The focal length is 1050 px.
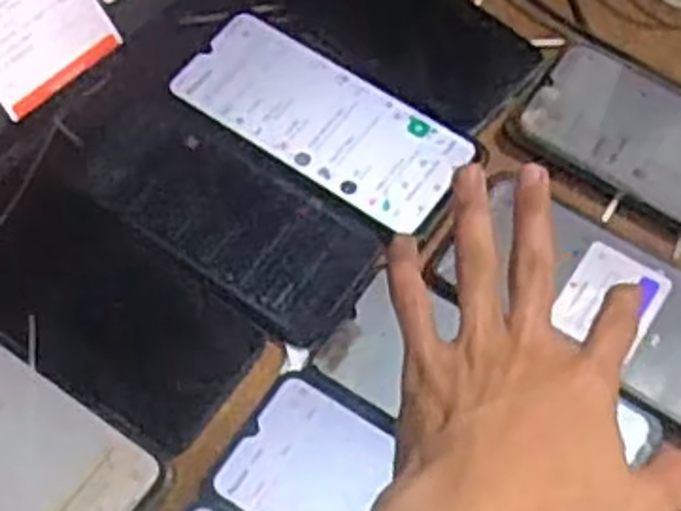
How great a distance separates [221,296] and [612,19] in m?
0.292

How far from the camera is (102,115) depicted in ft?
1.850

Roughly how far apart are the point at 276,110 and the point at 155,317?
0.138 meters

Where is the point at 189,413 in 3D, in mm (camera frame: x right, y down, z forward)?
(-72, 75, 493)

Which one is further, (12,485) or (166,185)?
(166,185)

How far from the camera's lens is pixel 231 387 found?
50.2cm

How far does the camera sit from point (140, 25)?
0.596m

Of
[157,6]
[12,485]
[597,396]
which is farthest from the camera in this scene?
[157,6]

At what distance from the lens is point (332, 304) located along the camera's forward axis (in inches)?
20.71

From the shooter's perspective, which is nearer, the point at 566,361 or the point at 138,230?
the point at 566,361

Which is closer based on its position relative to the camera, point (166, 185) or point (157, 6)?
point (166, 185)

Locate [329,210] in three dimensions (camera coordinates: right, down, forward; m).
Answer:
(-0.006, -0.023, 0.547)

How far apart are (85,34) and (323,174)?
143mm

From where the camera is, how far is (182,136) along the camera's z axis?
22.19 inches

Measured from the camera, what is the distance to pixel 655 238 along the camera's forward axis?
0.558m

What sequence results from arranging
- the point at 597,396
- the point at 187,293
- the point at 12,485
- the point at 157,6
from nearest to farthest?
the point at 597,396 < the point at 12,485 < the point at 187,293 < the point at 157,6

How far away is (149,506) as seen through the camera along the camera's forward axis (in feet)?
1.537

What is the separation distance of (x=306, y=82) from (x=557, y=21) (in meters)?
0.156

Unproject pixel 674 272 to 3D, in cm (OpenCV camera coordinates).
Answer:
(16.8, 0.9, 54.1)

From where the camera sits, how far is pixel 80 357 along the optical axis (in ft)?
1.631

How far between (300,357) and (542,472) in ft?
0.522

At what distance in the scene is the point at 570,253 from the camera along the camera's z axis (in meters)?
0.543

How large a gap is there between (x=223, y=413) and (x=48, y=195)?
0.147 meters
